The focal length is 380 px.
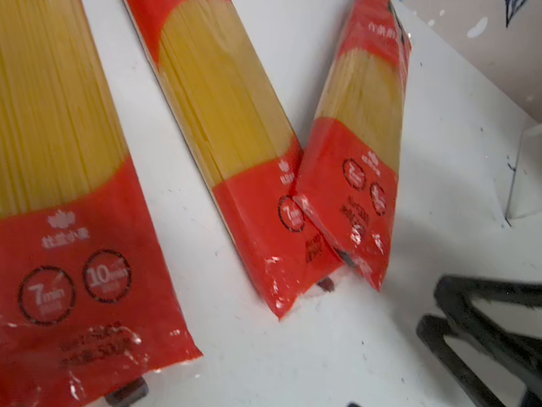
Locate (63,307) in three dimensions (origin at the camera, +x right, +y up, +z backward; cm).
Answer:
(-8.1, -3.8, -13.7)

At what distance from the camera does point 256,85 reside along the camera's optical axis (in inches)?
10.05

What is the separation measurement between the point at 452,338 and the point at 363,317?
5.2 centimetres

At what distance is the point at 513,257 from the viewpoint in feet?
1.53

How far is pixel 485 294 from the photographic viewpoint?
222mm

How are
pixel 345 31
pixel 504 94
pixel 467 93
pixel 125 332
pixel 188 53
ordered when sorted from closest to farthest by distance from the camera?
1. pixel 125 332
2. pixel 188 53
3. pixel 345 31
4. pixel 467 93
5. pixel 504 94

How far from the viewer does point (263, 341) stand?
22.2 cm

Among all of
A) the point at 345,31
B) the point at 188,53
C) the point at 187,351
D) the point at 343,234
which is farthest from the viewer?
the point at 345,31

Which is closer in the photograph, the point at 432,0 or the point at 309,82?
the point at 309,82

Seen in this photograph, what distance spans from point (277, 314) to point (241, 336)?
0.02m

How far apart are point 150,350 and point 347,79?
0.788 feet

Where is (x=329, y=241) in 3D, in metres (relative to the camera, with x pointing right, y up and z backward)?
(0.033, -0.022, -0.252)

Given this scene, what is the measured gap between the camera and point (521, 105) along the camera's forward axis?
0.71m

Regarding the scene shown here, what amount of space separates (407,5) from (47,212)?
0.57 metres

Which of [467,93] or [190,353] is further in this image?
[467,93]

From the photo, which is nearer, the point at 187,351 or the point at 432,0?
the point at 187,351

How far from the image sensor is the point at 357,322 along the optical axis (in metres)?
0.28

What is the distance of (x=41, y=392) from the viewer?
130 millimetres

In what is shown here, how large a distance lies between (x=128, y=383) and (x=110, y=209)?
0.07m

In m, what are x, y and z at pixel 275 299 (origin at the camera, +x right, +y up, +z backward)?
(0.001, -0.049, -0.216)

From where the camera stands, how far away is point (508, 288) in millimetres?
222

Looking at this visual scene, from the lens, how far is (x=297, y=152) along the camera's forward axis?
0.875 ft

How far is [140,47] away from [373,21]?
0.24 m
